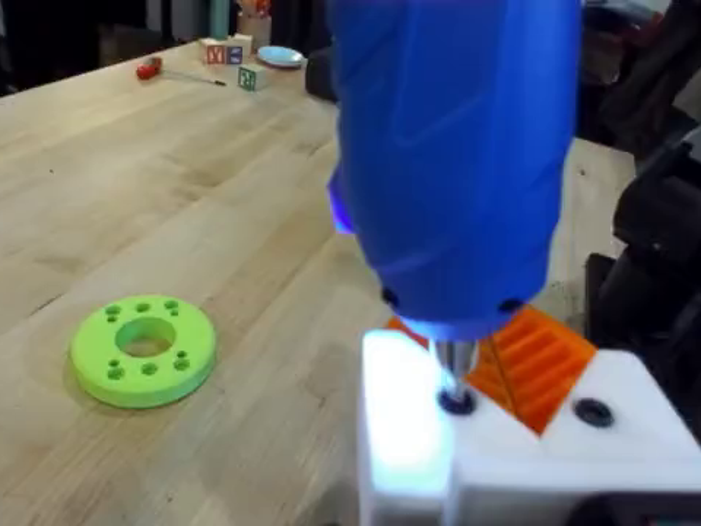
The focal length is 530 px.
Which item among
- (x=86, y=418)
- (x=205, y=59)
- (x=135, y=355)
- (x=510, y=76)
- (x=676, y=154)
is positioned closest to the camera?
(x=510, y=76)

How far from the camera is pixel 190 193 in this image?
540mm

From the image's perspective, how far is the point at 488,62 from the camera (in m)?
0.083

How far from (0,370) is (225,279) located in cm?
17.0

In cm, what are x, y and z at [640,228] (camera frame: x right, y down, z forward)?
(22.0, -2.6, 40.9)

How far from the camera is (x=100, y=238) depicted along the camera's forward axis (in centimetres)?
45.4

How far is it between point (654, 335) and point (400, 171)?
0.437 m

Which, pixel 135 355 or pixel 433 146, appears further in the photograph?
pixel 135 355

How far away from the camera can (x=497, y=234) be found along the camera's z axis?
0.096m

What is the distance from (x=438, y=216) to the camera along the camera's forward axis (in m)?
0.094

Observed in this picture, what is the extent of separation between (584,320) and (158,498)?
14.94 inches

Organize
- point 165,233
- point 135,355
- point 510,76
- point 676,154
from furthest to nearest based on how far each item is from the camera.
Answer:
point 165,233 → point 676,154 → point 135,355 → point 510,76

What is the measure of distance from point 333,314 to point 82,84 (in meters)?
0.533

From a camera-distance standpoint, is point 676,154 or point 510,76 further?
point 676,154

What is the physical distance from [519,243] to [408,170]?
26 mm

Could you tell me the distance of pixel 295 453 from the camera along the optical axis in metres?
0.320

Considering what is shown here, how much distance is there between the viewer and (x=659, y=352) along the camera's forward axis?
0.437m

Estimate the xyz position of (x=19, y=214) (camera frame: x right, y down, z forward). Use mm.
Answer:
(-291, -43, 462)

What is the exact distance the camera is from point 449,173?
90 mm

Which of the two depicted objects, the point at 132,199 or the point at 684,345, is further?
the point at 132,199

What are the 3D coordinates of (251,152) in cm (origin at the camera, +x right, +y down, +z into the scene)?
(-11.9, -13.3, 64.0)

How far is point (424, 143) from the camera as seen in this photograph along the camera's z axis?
0.292 feet

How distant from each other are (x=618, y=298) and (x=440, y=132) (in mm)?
426
